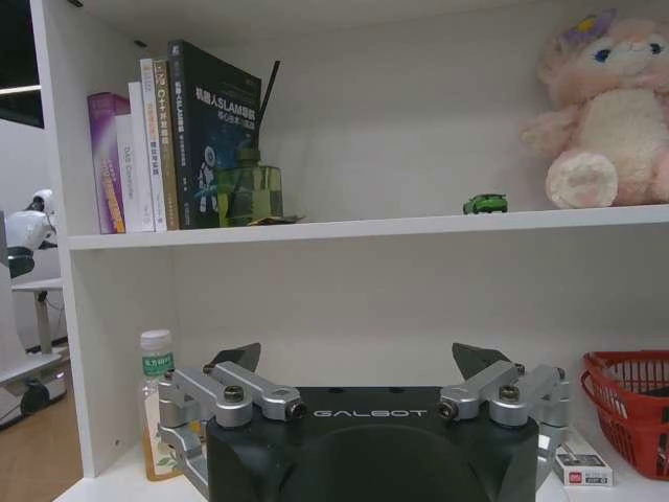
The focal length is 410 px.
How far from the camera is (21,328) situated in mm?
3472

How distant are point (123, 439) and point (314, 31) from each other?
2.400ft

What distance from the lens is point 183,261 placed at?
0.79 metres

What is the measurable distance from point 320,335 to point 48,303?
391.9 centimetres

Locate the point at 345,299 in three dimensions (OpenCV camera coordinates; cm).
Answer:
(2.0, 7.7, 73.6)

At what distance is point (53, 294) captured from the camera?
12.525ft

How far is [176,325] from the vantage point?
79.5 centimetres

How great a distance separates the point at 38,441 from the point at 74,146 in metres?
2.32

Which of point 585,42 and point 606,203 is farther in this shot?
point 585,42

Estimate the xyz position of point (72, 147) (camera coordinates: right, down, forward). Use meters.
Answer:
(-0.363, -0.150, 0.570)

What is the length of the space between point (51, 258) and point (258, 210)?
4.08 metres

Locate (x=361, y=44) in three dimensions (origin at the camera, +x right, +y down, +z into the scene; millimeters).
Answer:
(45, -354, 687)

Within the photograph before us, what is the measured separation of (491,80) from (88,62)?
614 mm

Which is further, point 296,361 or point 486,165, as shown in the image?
point 296,361

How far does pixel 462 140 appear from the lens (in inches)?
26.43

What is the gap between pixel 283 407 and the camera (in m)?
0.13

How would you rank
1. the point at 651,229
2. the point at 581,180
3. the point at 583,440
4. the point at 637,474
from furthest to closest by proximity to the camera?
the point at 651,229 > the point at 583,440 > the point at 637,474 > the point at 581,180

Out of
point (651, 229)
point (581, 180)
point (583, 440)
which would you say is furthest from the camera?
point (651, 229)

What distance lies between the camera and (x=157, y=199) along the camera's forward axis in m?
0.58

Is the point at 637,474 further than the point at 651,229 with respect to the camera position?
No

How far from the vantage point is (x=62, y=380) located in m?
2.72

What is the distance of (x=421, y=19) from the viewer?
0.66 meters

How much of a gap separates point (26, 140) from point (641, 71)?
483.1 centimetres
